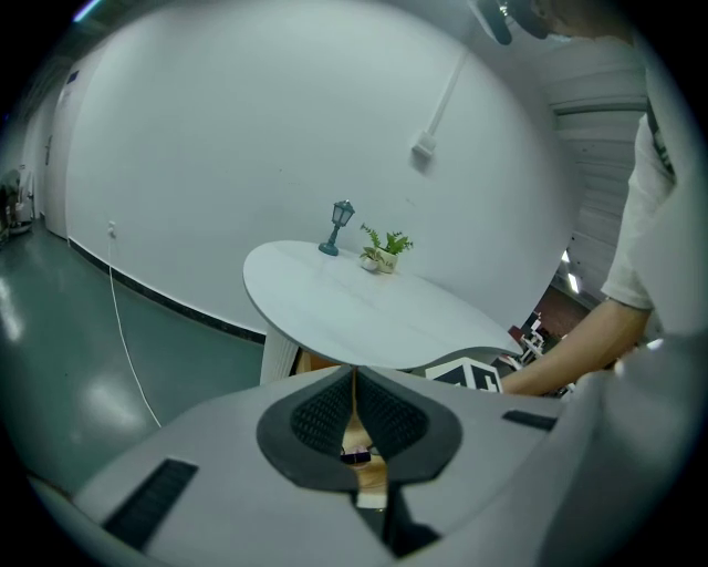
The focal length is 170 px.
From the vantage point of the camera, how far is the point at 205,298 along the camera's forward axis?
2.596 ft

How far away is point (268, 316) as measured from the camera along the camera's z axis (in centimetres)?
20.9

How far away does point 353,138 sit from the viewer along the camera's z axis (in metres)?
0.586

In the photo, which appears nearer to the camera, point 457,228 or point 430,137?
point 430,137

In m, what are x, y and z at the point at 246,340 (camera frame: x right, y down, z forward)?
(-0.724, 0.381, 0.952)

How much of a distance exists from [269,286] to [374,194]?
63.7cm

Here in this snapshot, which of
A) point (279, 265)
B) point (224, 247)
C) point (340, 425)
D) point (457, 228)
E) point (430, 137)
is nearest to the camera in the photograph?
point (340, 425)

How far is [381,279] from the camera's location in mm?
570

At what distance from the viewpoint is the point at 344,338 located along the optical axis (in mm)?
239

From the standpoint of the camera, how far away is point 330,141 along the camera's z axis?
579mm

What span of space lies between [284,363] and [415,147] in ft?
3.120

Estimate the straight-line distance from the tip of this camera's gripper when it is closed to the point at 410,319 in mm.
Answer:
307

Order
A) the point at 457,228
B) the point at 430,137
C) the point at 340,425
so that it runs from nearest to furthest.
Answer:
the point at 340,425
the point at 430,137
the point at 457,228

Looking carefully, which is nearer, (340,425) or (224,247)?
(340,425)

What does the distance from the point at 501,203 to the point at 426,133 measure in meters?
0.645

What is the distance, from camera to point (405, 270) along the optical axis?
0.883 metres

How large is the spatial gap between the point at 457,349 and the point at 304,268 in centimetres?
41.4

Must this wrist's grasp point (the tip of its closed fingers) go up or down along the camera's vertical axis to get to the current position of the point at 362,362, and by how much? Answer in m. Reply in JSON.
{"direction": "down", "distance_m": 0.053}

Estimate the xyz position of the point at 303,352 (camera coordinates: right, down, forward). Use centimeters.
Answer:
(-11.6, 15.5, 34.4)

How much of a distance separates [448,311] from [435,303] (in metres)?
0.058

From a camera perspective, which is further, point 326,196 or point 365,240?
point 365,240

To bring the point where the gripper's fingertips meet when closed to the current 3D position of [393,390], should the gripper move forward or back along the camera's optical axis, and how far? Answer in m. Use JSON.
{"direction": "back", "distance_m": 0.035}

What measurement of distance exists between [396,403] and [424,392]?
1.5 cm

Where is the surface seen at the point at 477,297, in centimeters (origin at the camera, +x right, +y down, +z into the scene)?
(87.0, 10.5, 104.2)

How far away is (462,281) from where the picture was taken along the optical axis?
0.967m

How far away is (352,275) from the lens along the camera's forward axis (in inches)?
19.28

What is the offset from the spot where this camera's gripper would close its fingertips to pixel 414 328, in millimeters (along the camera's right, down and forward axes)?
(122, 48, 244)
